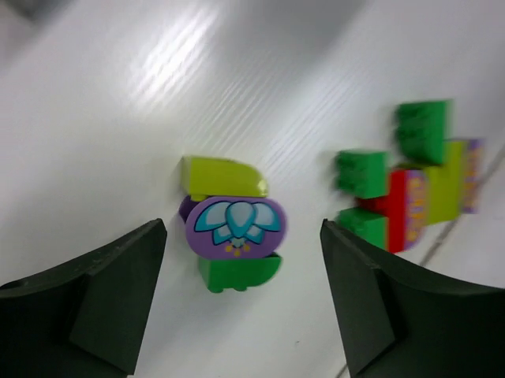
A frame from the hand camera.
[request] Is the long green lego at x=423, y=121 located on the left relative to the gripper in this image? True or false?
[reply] false
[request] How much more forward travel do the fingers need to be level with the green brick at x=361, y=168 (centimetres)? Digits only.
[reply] 6.4
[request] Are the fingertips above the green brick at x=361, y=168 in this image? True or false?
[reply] false
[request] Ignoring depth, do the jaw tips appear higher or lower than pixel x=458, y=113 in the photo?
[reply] lower
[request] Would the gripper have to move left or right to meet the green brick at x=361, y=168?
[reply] right
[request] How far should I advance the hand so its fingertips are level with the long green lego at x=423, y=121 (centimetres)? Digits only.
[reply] 10.1
